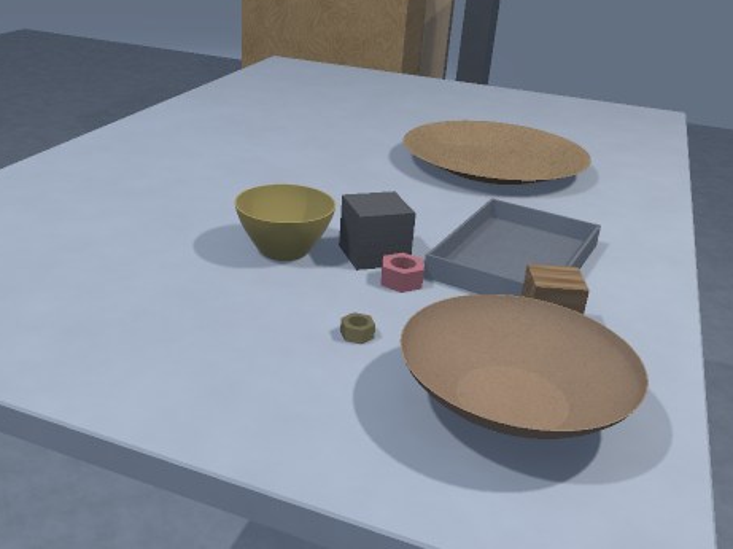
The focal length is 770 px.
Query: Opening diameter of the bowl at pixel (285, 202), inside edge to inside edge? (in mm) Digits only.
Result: 97
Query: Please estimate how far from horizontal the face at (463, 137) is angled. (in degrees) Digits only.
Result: 24
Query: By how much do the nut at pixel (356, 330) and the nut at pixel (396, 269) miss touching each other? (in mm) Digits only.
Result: 75
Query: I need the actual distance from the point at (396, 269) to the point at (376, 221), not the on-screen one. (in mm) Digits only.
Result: 53
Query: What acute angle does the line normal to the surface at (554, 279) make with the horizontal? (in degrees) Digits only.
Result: 89
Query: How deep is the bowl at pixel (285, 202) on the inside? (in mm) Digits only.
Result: 47
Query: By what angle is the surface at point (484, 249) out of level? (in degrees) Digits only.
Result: 0
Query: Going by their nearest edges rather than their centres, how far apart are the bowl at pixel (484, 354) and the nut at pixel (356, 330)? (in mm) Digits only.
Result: 51
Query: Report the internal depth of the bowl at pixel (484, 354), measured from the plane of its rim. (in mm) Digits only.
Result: 39
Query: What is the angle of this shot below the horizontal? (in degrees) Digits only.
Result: 27
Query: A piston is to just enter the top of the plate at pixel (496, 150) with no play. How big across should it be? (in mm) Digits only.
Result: 239
